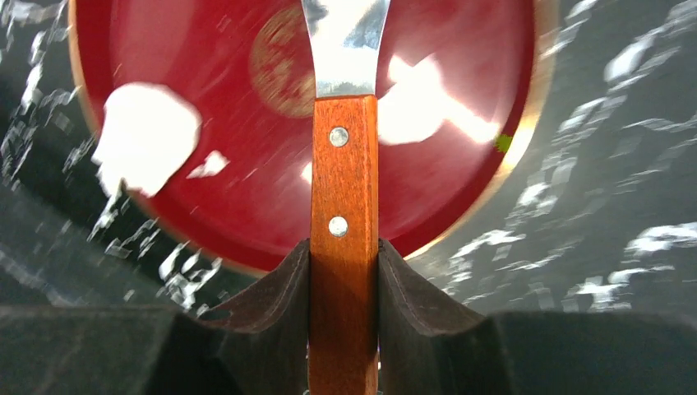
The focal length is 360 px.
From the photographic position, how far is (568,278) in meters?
0.261

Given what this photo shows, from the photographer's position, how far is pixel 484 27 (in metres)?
0.227

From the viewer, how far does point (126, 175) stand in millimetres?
248

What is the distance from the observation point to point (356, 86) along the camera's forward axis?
125 millimetres

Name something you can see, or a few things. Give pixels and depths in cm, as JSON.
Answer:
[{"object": "metal scraper", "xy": [343, 182], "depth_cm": 12.1}, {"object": "red plate", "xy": [460, 67], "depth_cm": 23.4}]

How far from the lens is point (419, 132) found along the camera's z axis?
0.806 feet

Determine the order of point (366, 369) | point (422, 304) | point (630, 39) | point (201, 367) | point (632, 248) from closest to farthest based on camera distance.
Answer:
point (201, 367)
point (422, 304)
point (366, 369)
point (630, 39)
point (632, 248)

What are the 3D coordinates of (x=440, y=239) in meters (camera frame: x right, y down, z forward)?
(0.064, 0.027, 0.250)

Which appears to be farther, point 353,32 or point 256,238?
point 256,238

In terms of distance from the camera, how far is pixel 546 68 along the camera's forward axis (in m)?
0.231

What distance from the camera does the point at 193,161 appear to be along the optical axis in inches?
10.40

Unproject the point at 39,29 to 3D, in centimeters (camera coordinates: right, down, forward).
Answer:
(-22.9, -12.7, 26.1)

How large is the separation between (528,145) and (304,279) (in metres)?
0.202

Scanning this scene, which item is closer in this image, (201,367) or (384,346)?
(201,367)

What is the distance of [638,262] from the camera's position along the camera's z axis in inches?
9.95

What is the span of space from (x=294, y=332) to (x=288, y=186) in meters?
0.187

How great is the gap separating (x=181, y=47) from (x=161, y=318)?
26.5cm

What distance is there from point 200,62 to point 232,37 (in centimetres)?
2.9
